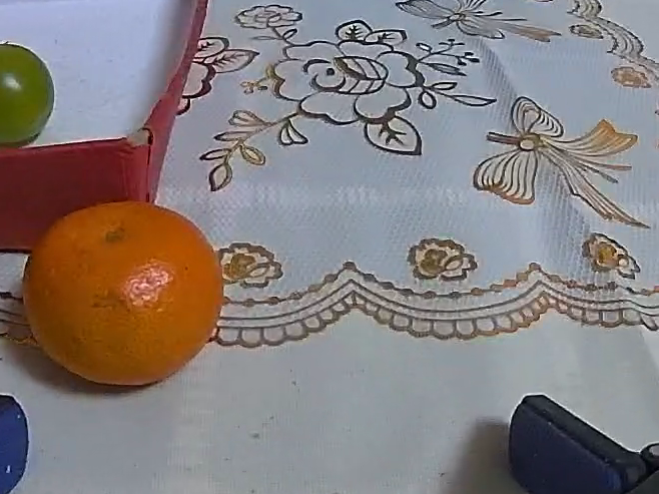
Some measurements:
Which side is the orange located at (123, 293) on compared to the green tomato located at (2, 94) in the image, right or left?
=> right
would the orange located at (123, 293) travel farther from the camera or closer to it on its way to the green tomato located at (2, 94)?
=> farther
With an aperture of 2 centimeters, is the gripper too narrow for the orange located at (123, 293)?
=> Yes.
